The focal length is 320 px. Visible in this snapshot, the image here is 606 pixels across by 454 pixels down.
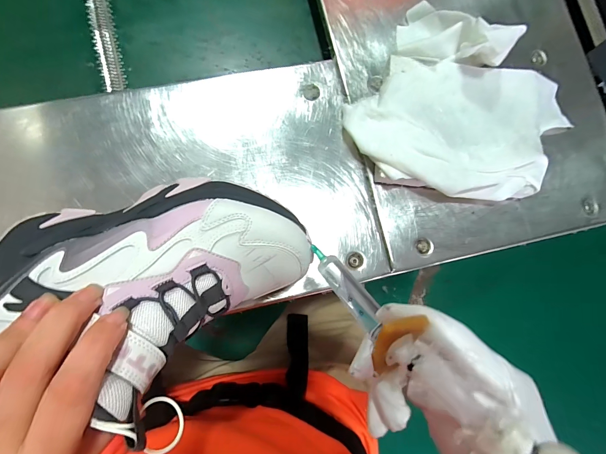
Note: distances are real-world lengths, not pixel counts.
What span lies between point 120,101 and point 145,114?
2.6cm

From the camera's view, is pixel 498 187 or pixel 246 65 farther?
pixel 246 65

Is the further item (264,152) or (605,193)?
(605,193)

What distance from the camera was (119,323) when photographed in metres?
0.17

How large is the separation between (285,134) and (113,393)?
259 mm

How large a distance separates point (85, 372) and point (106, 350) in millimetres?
13

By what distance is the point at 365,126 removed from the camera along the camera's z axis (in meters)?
0.32

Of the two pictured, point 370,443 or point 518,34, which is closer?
point 518,34

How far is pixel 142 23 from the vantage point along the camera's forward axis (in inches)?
14.65

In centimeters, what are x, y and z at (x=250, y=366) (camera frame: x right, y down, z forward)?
(-7.7, 20.2, 45.0)

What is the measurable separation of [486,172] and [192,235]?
0.28 m

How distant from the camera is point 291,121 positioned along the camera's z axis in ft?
1.09

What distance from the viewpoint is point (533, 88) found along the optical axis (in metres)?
0.35

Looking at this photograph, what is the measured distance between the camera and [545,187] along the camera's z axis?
1.155ft

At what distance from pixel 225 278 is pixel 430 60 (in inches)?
11.89

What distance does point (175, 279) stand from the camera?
0.667 ft

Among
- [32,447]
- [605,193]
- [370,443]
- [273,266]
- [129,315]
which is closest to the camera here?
[32,447]

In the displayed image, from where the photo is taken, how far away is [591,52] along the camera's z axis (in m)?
1.16

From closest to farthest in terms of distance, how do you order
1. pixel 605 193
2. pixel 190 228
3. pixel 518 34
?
pixel 190 228 → pixel 518 34 → pixel 605 193

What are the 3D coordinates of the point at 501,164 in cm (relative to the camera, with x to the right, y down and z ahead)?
(19.1, -6.0, 31.7)

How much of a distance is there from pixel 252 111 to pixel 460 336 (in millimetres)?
276

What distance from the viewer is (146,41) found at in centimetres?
36.8

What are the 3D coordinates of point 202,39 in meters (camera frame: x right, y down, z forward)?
(-0.117, -0.215, 0.379)
